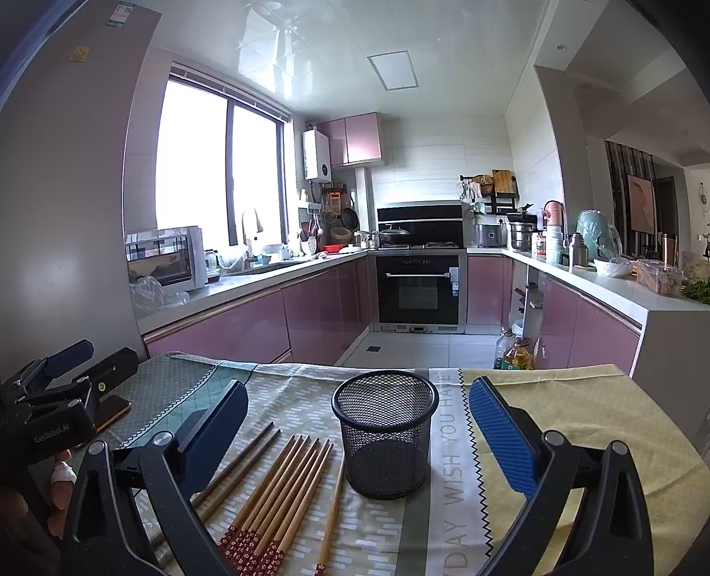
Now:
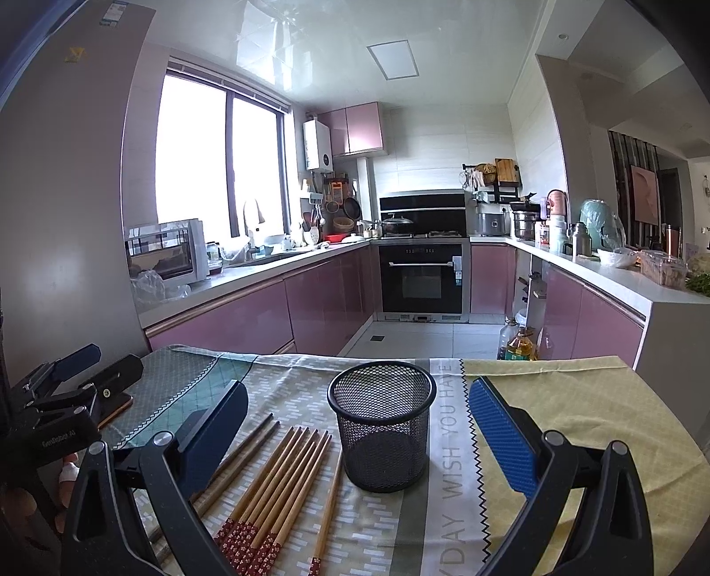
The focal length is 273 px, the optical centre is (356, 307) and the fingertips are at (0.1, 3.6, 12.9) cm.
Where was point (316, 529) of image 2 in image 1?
[320, 536]
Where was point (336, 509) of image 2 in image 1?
[339, 516]
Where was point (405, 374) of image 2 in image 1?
[408, 383]
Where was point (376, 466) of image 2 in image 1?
[379, 474]
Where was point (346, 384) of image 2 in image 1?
[350, 393]
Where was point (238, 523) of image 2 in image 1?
[241, 530]
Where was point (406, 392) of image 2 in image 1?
[407, 401]
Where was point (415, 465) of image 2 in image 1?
[417, 472]
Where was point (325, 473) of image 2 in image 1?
[327, 481]
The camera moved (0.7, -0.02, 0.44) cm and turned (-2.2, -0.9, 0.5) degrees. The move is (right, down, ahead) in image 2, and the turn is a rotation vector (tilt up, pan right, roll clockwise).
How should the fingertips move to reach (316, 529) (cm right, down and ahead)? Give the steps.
Same point in image 1: (320, 536)
Lens distortion: too large to triangulate
Estimated depth ≈ 16.9 cm
Right of the camera ≈ -3.3 cm
Down from the camera ≈ 18.5 cm
Offset = (right, down, depth) − fingertips = (-3.3, 18.5, 16.9) − (0.1, 3.6, 12.9) = (-3.4, 14.9, 4.0) cm
Between the fingers? no
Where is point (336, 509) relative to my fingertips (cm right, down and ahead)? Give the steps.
Same point in image 1: (339, 516)
Lens distortion: too large to triangulate
Estimated depth ≈ 18.9 cm
Right of the camera ≈ -1.8 cm
Down from the camera ≈ 17.6 cm
Offset = (right, down, depth) − fingertips = (-1.8, 17.6, 18.9) − (0.1, 3.6, 12.9) = (-1.9, 14.0, 6.0) cm
Between the fingers? no
